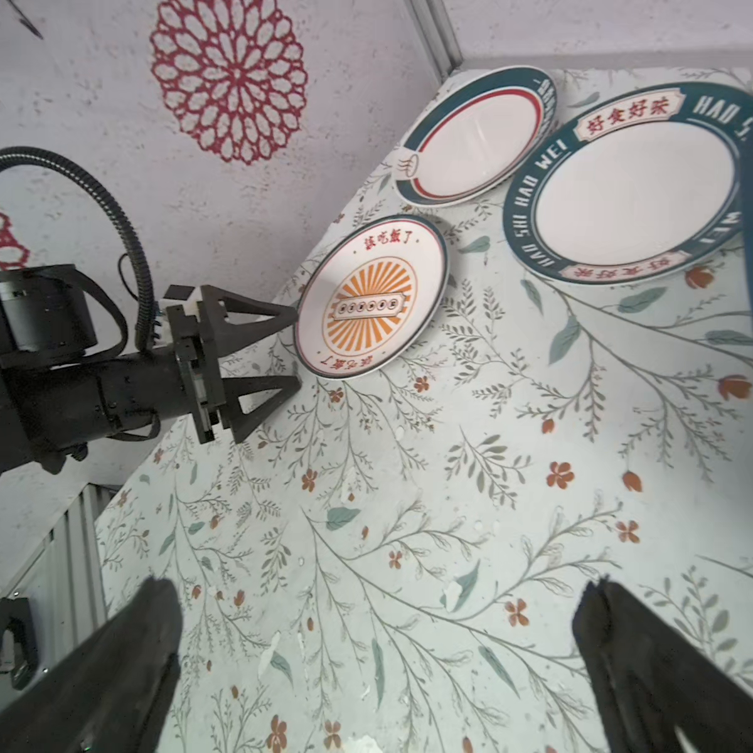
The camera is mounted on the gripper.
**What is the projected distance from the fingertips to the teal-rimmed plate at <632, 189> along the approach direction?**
The approach depth from the fingertips to the teal-rimmed plate at <632, 189> is about 28.9 centimetres.

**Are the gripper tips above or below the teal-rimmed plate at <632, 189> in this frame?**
The gripper tips appear below the teal-rimmed plate at <632, 189> in the frame.

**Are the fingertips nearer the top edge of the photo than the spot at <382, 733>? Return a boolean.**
True.

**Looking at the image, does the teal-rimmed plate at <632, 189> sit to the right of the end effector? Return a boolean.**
true

